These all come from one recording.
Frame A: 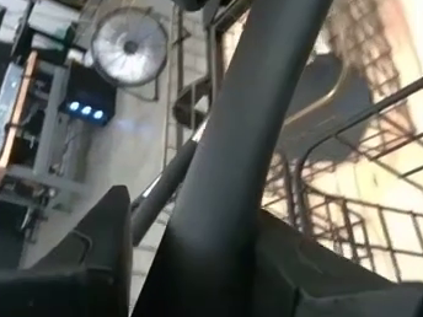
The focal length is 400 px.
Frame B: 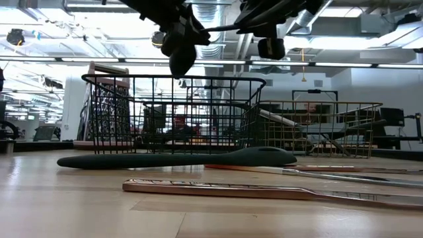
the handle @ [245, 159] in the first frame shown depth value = 3.5 inches
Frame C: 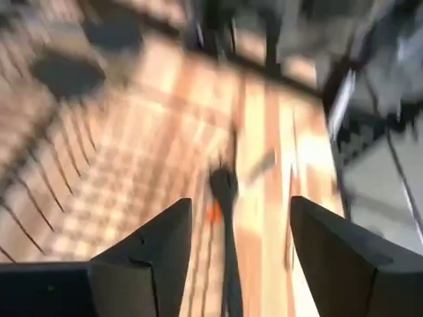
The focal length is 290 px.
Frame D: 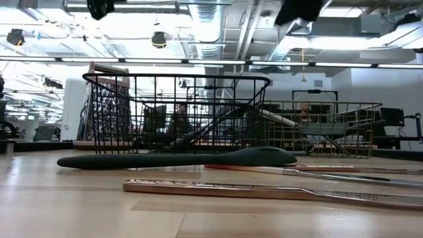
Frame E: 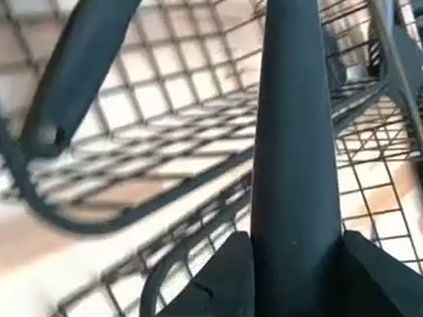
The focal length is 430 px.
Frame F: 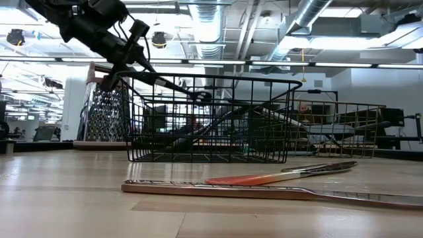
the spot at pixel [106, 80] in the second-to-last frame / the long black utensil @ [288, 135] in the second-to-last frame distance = 8.2 inches
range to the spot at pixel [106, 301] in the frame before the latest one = 10.3 inches
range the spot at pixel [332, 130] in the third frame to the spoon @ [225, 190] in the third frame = 15.2 inches
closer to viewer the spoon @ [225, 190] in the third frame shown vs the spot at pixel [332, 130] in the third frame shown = the spoon @ [225, 190] in the third frame shown
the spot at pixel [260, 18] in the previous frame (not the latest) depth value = 16.2 inches
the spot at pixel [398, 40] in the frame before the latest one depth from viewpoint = 18.2 inches
